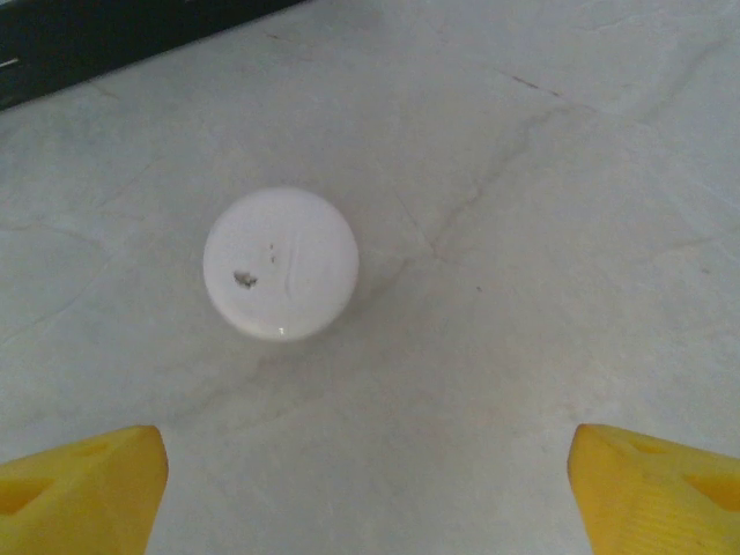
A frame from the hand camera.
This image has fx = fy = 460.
estimated depth of the point at <406, 234>: 15.7 cm.
point-to-point distance the point at <287, 117>–the point at <73, 465>: 12.6 cm.
depth at the point at <517, 141>: 15.6 cm.
the point at <389, 139> distance from lens: 15.9 cm.
straight-line distance the point at <179, 253> to the point at <517, 141>: 12.4 cm.
the point at <287, 117> range from camera: 16.1 cm.
